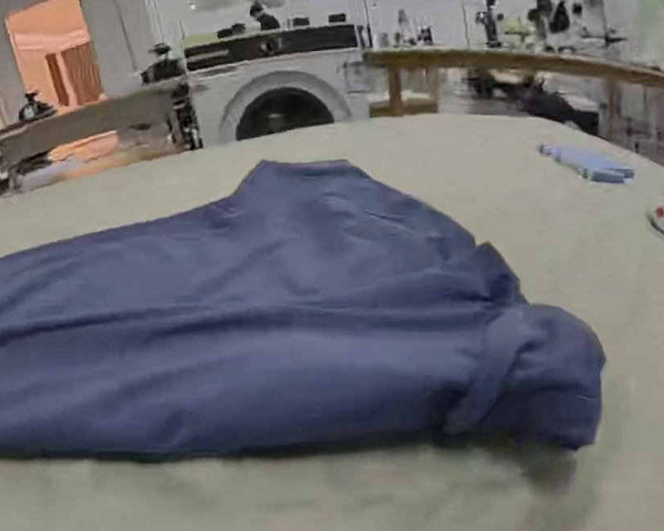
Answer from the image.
1. Can you tell me whether point (0, 112) or point (353, 370) is closer to the camera?
Point (353, 370).
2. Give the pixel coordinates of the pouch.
I don't see the pouch anywhere in the frame.
3. Is the shirt at (218, 341) more than 0.21 metres from where the picture was taken? Write 1 for yes and 0 for no.
1
4. How far does the camera sit from point (54, 474), in m?
0.190 metres.
